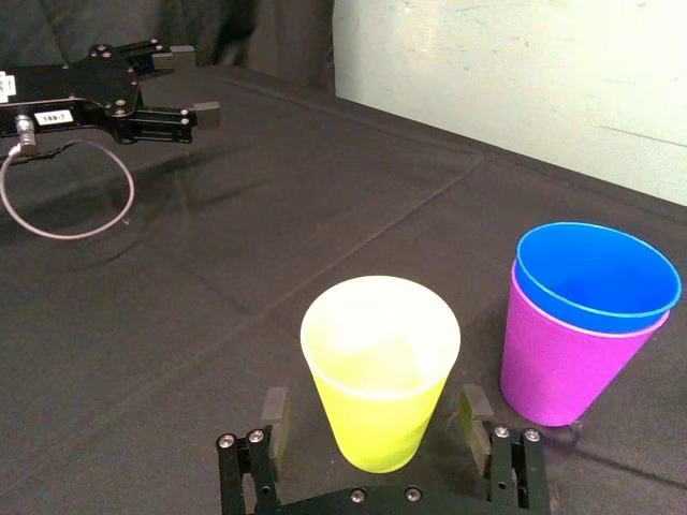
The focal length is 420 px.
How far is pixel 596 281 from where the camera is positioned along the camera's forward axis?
0.696 feet

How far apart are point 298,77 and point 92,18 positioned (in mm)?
349

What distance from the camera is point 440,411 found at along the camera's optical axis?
9.10 inches

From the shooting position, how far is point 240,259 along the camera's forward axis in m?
0.341

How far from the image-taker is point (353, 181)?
429mm

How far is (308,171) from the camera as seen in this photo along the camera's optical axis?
0.451 metres

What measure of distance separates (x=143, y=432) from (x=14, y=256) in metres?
0.232

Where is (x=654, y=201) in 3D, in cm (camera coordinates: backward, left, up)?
(-38.1, -27.9, 5.7)

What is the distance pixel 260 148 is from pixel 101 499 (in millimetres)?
387

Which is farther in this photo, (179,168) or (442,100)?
(442,100)

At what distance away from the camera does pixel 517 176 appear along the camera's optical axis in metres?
0.425

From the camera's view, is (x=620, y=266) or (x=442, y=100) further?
(x=442, y=100)

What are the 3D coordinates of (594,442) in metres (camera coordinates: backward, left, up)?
(-0.215, -0.126, -0.092)

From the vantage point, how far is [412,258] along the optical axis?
1.095ft

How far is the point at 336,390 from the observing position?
15.1cm

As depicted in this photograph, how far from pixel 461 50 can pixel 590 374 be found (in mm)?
704

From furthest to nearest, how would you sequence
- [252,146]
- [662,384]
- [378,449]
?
[252,146]
[662,384]
[378,449]

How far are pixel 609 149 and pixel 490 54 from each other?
0.812 feet

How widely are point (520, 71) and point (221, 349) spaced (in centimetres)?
65.7

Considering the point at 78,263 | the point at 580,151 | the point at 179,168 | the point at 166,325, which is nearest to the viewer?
the point at 166,325

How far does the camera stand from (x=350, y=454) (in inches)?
7.95

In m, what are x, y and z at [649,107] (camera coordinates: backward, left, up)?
(-0.573, -0.414, 0.214)
